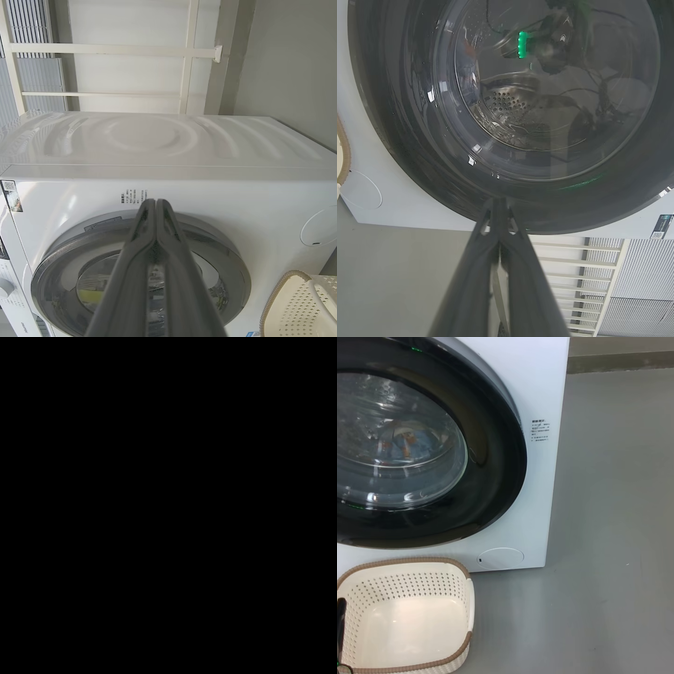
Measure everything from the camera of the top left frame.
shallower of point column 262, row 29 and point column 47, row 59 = Point column 262, row 29.
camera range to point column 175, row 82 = 1.074 m.
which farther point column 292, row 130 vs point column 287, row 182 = Point column 292, row 130.
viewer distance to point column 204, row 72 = 1.073 m.
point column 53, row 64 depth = 0.966 m.
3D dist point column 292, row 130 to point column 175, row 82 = 0.620 m.
